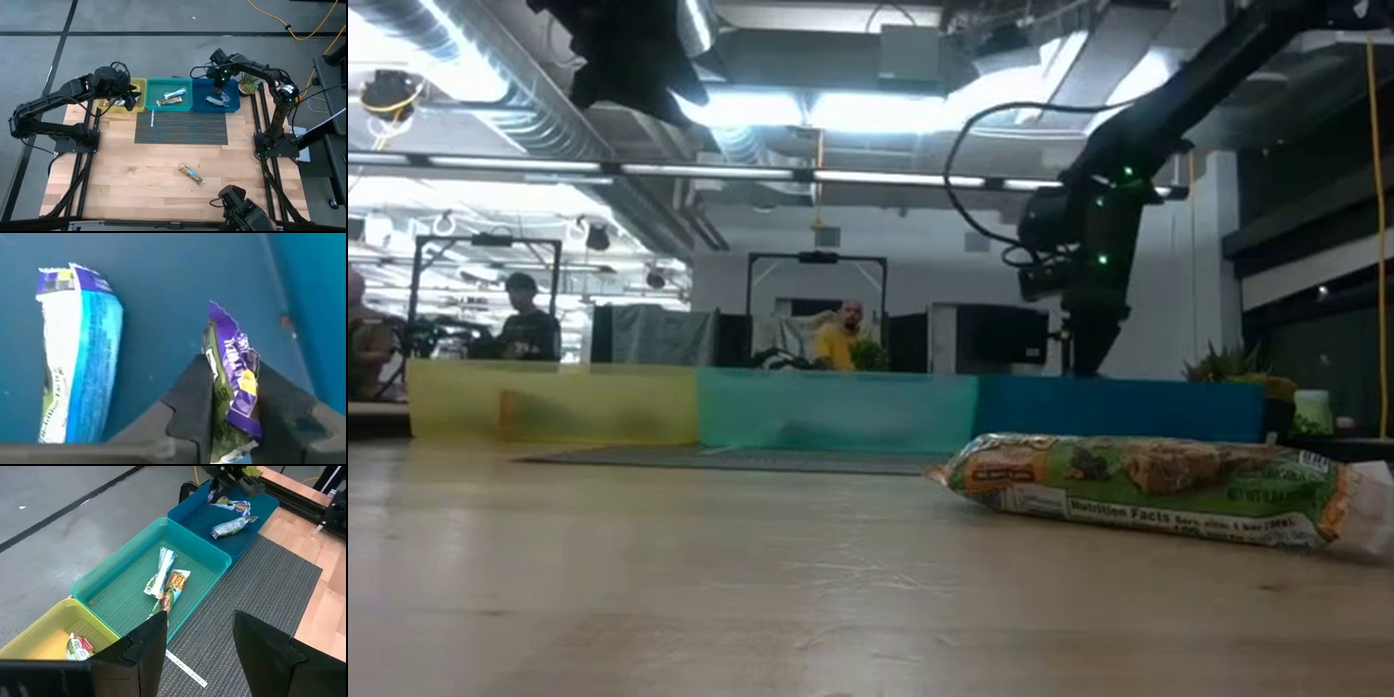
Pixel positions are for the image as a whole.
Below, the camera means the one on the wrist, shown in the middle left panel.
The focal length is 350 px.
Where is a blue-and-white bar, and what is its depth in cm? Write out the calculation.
Pixel: (78, 361)
Opposite edges: (46, 354), (118, 352)
Size in pixels = √((118 - 46)² + (354 - 352)²) = 72 px
Physical size ≈ 3.1 cm
Depth = focal length × physical size / size in pixels = 350 × 3.1 / 72 = 15.1 cm
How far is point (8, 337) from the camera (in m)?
0.166
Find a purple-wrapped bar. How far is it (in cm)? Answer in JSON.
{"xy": [231, 382], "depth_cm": 8.3}
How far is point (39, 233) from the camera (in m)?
0.158
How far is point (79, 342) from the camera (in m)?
0.145
